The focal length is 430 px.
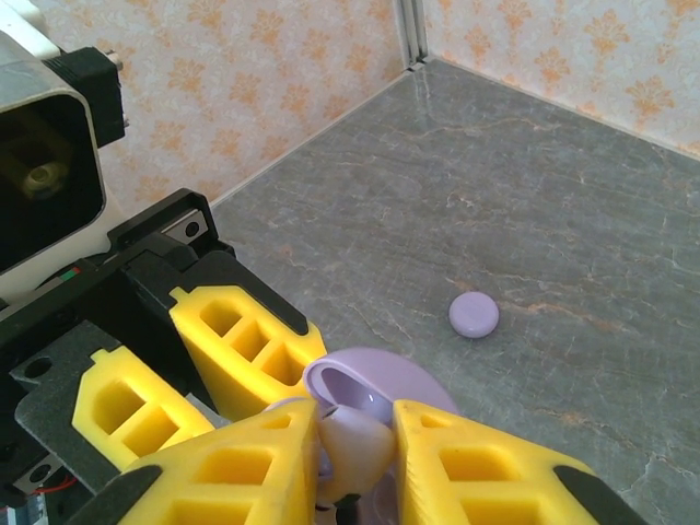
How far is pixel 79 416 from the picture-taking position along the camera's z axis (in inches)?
3.78

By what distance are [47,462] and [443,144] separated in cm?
58.8

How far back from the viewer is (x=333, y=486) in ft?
0.287

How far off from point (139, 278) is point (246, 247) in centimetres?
48.5

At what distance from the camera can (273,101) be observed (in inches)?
28.72

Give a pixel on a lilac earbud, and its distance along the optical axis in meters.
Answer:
(358, 443), 0.083 meters

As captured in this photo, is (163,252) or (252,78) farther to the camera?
(252,78)

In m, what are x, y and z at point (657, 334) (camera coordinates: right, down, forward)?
(0.282, 0.070, 0.393)

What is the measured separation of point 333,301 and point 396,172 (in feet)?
0.727

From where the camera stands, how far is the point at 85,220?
0.344ft

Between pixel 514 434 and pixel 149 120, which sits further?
pixel 149 120

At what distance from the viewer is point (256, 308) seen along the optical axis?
125 millimetres

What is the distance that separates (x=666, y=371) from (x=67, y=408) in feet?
1.457

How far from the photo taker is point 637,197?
0.487 meters

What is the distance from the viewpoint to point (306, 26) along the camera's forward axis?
690 millimetres

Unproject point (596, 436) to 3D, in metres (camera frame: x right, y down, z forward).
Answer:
(0.204, 0.150, 0.357)

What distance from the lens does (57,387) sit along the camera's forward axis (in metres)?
0.101

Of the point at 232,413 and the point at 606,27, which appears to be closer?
the point at 232,413
